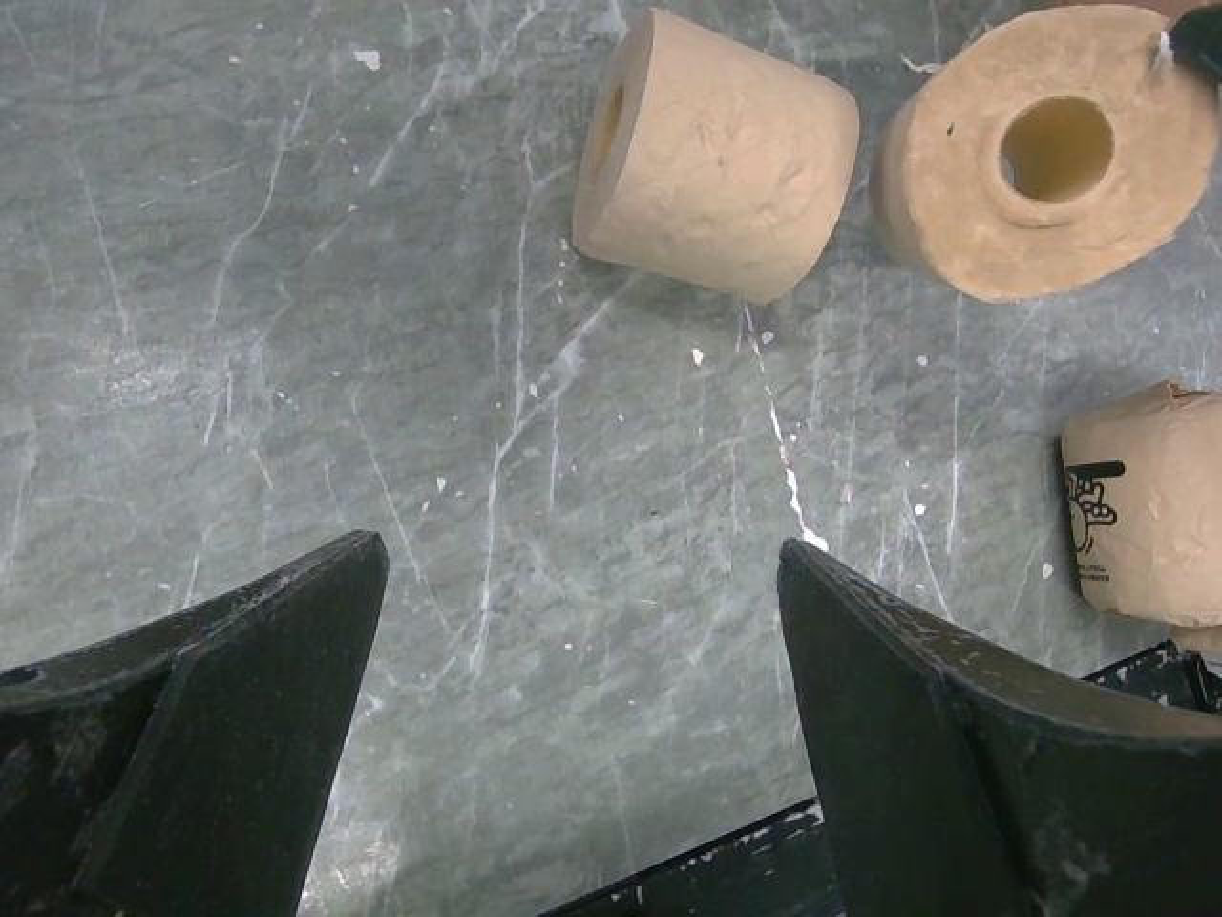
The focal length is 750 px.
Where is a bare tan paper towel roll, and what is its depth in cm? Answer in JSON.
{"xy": [718, 153], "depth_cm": 32.8}
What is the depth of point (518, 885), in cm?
35.1
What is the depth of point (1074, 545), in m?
0.492
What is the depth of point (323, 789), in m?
0.122
